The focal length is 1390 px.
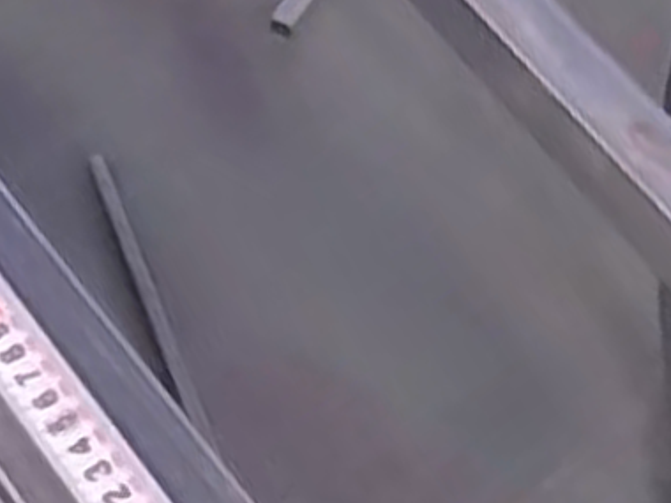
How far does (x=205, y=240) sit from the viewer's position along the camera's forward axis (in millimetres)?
1526

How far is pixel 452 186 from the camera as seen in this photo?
1.592 metres

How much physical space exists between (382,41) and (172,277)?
39.4 centimetres

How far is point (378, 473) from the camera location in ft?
4.602

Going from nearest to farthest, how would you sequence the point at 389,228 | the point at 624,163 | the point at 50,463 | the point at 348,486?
1. the point at 50,463
2. the point at 624,163
3. the point at 348,486
4. the point at 389,228

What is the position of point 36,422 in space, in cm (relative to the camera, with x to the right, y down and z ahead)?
(-9.3, 5.3, 42.3)

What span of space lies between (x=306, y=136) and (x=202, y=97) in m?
0.129

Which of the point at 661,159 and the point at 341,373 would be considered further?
the point at 341,373

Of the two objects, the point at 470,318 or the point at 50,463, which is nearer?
the point at 50,463

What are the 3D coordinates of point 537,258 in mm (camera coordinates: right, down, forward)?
(221, 8, 1542)

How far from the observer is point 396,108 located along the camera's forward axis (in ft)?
5.356

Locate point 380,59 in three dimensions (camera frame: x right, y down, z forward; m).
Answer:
(0.052, -0.225, 1.652)

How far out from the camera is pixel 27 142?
148.1 cm

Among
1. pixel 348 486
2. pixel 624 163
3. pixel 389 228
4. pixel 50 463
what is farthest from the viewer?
pixel 389 228

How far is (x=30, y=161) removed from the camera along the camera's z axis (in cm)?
147.1

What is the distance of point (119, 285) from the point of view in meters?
1.464

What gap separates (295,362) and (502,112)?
38.3 centimetres

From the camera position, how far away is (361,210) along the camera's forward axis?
157.8 centimetres

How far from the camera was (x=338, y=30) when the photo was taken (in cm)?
167.0

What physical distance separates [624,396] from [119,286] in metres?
0.537

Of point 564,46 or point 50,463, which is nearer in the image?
point 50,463

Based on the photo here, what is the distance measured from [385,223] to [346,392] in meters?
0.217

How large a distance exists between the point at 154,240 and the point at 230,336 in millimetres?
136
